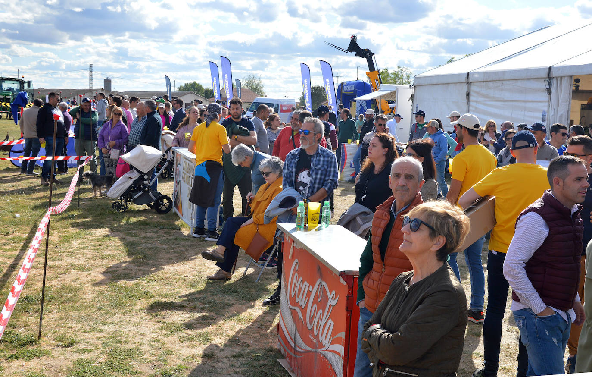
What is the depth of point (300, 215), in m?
4.512
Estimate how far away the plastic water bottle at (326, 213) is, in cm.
455.5
